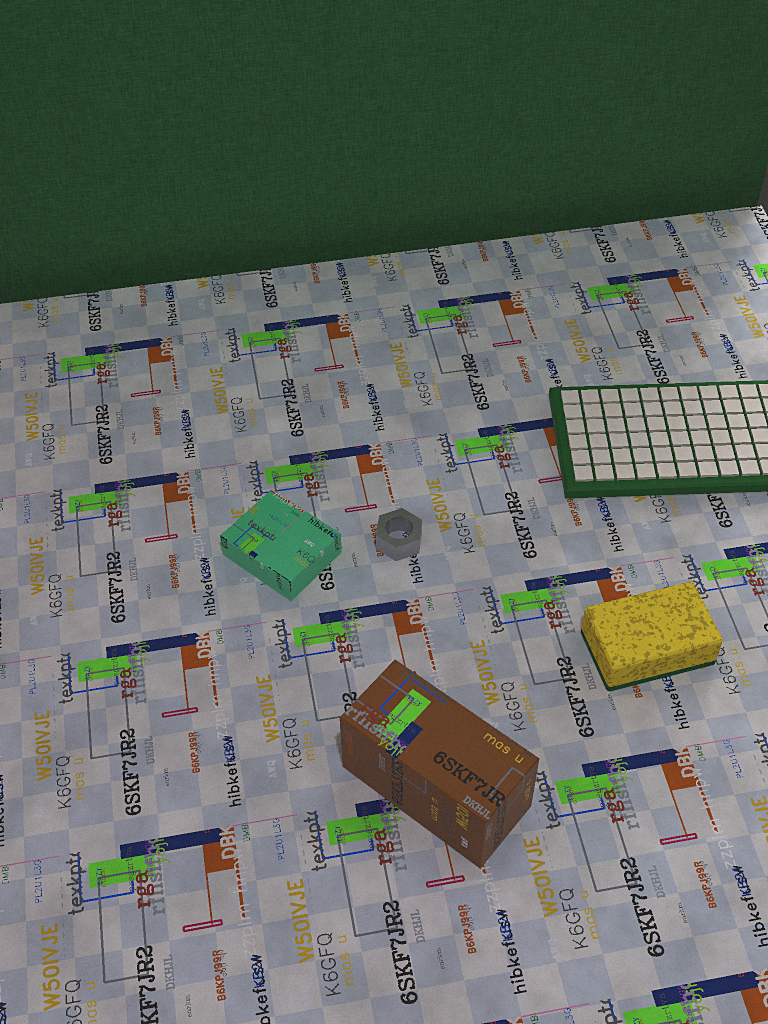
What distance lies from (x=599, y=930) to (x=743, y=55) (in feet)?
2.89

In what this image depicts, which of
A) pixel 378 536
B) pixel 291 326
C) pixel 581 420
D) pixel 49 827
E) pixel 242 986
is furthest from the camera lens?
pixel 291 326

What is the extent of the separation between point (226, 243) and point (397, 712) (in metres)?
0.63

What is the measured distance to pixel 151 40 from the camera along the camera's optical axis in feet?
4.05

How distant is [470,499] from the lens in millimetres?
1235

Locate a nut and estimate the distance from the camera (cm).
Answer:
(399,524), 120.6 cm

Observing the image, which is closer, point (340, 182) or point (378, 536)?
point (378, 536)

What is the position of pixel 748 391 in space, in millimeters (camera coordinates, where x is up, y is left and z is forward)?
(115, -348, 1294)

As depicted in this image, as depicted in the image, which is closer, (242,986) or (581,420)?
(242,986)

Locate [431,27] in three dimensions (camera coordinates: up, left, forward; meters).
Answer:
(0.457, -0.045, 1.278)

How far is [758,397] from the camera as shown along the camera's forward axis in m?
1.29

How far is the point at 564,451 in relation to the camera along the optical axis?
1.25 meters

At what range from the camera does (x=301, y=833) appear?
40.66 inches

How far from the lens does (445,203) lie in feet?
4.74

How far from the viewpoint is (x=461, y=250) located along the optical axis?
4.753 ft

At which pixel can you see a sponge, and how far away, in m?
(650,636), 1.098 m

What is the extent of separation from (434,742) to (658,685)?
225mm

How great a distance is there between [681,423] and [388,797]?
0.47 m

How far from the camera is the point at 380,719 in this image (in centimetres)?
100.4
